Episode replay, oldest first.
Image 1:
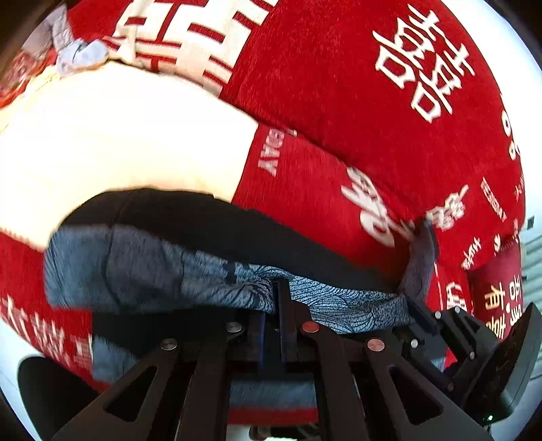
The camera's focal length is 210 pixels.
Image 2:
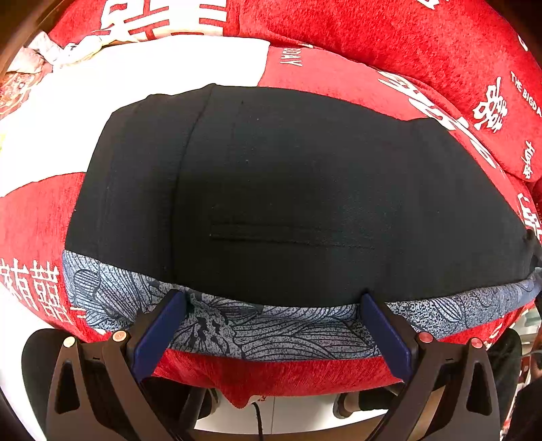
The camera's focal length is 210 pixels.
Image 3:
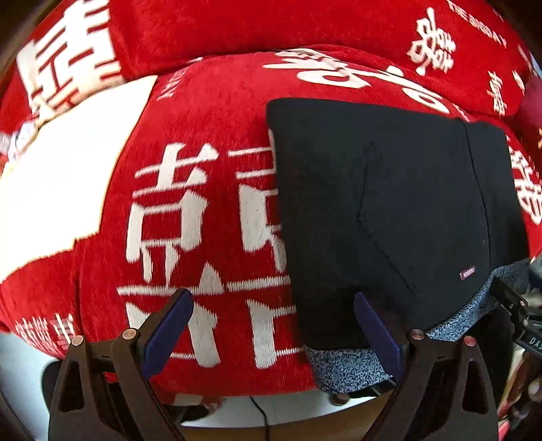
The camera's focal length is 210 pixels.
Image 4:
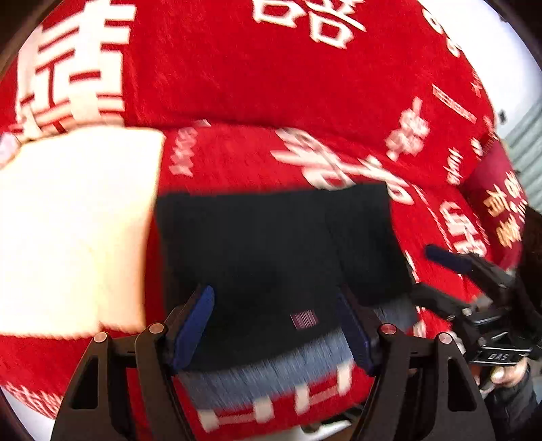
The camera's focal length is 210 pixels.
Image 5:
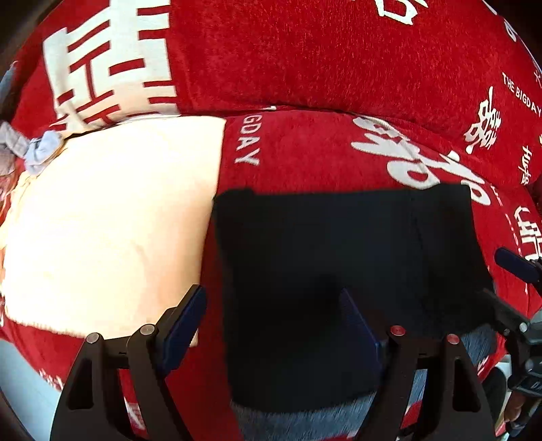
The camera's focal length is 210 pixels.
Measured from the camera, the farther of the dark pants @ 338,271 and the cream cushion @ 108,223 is the cream cushion.
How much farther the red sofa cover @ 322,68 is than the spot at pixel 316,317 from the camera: 12.2 cm.
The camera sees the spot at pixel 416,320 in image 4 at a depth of 18.9 cm.
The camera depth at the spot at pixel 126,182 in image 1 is 19.4 cm.
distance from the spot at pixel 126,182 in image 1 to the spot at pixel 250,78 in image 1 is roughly 26.6 cm
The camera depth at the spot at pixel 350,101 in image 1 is 30.0 cm.
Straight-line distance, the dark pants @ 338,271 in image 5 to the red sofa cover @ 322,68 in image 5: 30.3 cm.
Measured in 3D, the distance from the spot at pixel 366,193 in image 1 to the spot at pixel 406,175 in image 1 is 11.1 cm.
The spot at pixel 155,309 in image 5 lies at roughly 18.0 cm from the camera.
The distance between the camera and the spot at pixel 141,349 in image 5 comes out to 5.7 cm.
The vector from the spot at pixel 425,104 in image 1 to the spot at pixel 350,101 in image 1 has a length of 17.0 cm.
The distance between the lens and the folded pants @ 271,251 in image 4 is 18.6 cm.
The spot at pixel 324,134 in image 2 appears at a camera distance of 12.1 cm.
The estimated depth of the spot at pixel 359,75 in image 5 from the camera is 24.9 cm.
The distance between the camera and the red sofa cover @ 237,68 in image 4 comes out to 27.9 cm.
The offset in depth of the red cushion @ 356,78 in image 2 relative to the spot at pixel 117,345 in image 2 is 16.3 cm.
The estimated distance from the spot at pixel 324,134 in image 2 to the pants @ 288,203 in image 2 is 5.5 cm.
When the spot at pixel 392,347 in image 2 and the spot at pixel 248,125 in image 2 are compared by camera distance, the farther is the spot at pixel 248,125 in image 2.
